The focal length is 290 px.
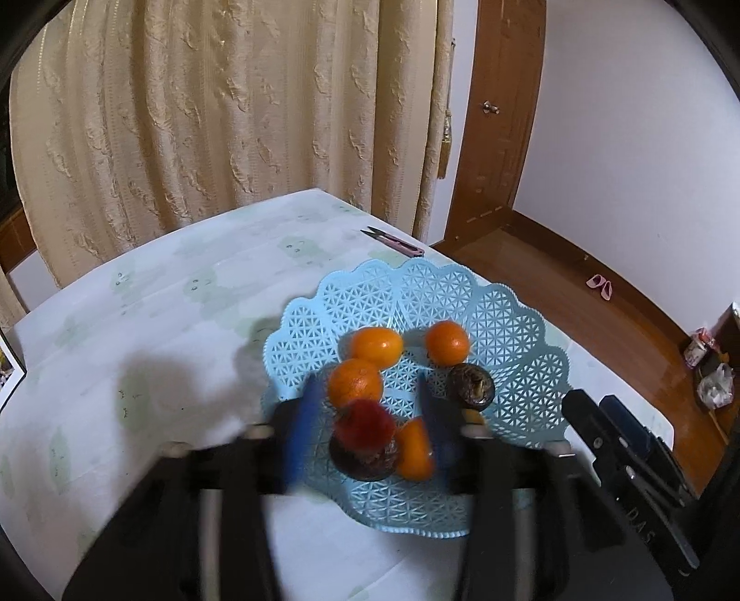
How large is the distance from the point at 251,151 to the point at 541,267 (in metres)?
2.001

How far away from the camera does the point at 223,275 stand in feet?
1.018

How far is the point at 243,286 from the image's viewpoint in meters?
0.297

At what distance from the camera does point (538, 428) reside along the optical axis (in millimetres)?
159

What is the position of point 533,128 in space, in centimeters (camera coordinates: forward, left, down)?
(161.0, -128.6, -136.7)

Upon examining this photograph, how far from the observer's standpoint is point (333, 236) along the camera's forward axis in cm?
38.3

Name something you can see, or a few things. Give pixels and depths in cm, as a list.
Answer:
- basket (532, 323): 20.8 cm

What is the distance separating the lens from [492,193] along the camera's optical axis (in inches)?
67.14

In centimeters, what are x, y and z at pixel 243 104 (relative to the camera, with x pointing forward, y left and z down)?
(42.3, 24.5, -40.0)

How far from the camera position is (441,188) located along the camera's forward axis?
4.218ft

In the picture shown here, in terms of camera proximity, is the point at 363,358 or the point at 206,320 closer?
the point at 363,358

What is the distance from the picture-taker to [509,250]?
1.933m

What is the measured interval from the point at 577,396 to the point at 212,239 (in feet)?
1.461

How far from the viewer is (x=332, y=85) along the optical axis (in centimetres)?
55.6

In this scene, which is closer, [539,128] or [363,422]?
[363,422]

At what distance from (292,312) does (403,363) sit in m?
0.100

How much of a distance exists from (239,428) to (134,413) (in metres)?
0.108

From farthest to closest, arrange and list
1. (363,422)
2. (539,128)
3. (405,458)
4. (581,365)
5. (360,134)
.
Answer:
(539,128), (360,134), (581,365), (405,458), (363,422)
